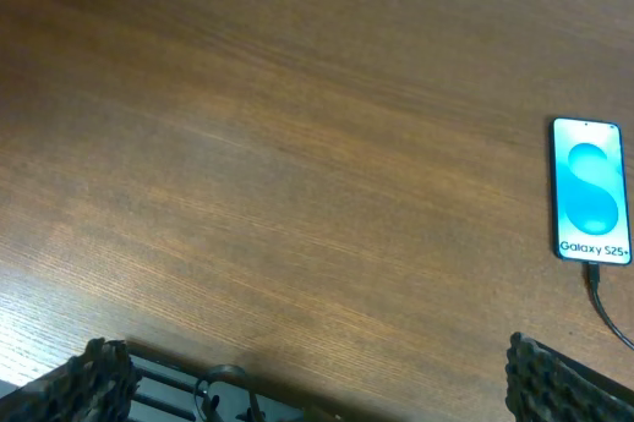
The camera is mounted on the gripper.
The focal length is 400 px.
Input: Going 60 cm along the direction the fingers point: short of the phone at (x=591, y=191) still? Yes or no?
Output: No.
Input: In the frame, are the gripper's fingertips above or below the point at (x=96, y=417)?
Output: Above.
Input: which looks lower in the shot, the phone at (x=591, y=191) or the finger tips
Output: The finger tips.
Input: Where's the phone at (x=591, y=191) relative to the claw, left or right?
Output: right
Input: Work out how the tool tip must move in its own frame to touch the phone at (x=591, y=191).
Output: Right: 28.0 cm, down: 8.1 cm and forward: 31.4 cm.
